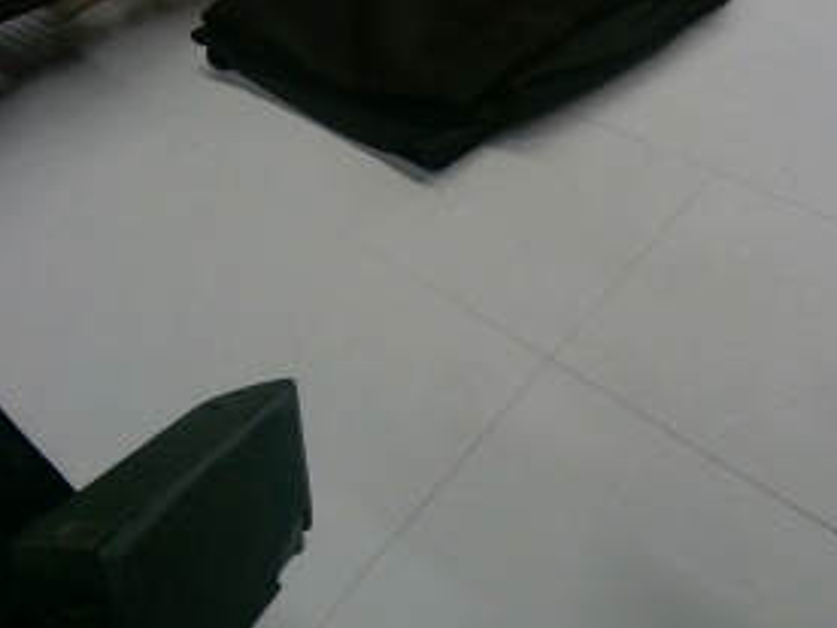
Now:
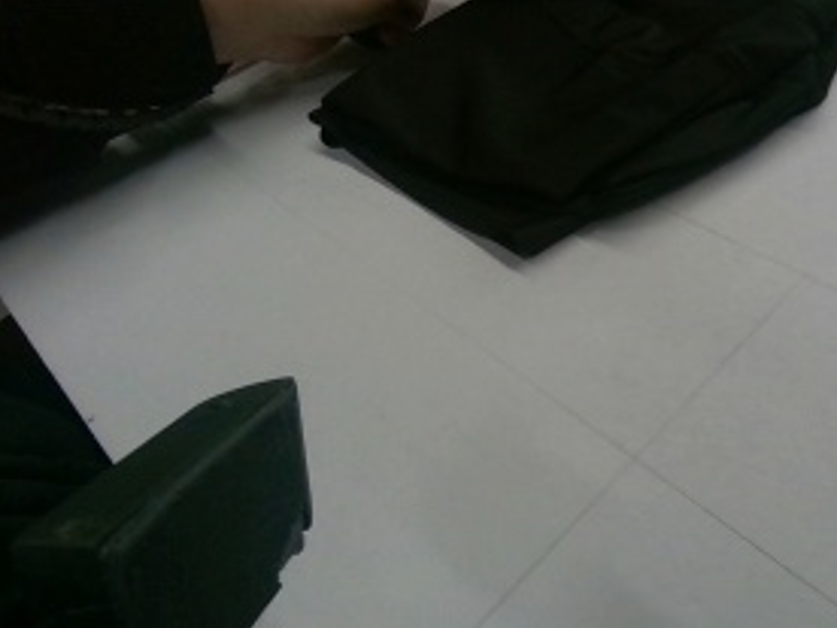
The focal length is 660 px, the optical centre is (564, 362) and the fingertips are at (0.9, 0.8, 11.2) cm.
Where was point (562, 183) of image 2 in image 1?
[466, 92]
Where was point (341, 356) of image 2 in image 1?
[245, 282]
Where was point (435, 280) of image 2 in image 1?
[339, 200]
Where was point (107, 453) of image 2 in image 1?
out of view
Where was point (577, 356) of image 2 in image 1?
[489, 265]
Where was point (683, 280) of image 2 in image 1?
[594, 183]
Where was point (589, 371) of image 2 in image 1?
[502, 279]
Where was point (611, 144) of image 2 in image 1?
[514, 47]
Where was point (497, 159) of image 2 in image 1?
[397, 69]
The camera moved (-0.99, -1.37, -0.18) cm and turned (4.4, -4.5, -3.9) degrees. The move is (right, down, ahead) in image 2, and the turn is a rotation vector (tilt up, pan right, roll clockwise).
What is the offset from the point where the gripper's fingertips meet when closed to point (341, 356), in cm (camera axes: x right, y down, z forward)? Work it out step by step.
Match in image 1: (245, 282)
Lens distortion: small
With the camera's turn undone = (245, 282) rotated by (-4.4, 4.5, 3.9) degrees = (313, 316)
Disparity in y = 316 - 356 = -40 px
Pixels from centre = 316 - 362 = -46 px
Depth = (focal length * move down - pixels from centre * move ahead) / disparity = (660 * (-1.37) - (-46) * (-0.18)) / (-40) = (-904.2 - 8.28) / (-40) = -912.48 / (-40) = 22.8 cm
Right of the camera = (x - centre x) * depth / focal length = (341 - 564) * 22.8 / 660 = -7.7 cm
Down from the camera = (y - centre y) * depth / focal length = (356 - 362) * 22.8 / 660 = -0.2 cm
From the fingertips = (right, down, depth) - fingertips = (-7.7, -0.2, 22.8) - (0.9, 0.8, 11.2) = (-8.6, -1.0, 11.6) cm
Is that point where the fingertips would close? no
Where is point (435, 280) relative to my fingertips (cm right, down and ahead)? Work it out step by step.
Match in image 1: (339, 200)
Lens distortion: small
With the camera's turn undone = (339, 200) rotated by (-4.4, 4.5, 3.9) degrees = (408, 243)
Disparity in y = 243 - 280 = -37 px
Pixels from centre = 243 - 362 = -119 px
Depth = (focal length * move down - pixels from centre * move ahead) / disparity = (660 * (-1.37) - (-119) * (-0.18)) / (-37) = (-904.2 - 21.42) / (-37) = -925.62 / (-37) = 25.0 cm
Right of the camera = (x - centre x) * depth / focal length = (435 - 564) * 25.0 / 660 = -4.9 cm
Down from the camera = (y - centre y) * depth / focal length = (280 - 362) * 25.0 / 660 = -3.1 cm
From the fingertips = (right, down, depth) - fingertips = (-4.9, -3.1, 25.0) - (0.9, 0.8, 11.2) = (-5.8, -3.9, 13.8) cm
Is that point where the fingertips would close? no
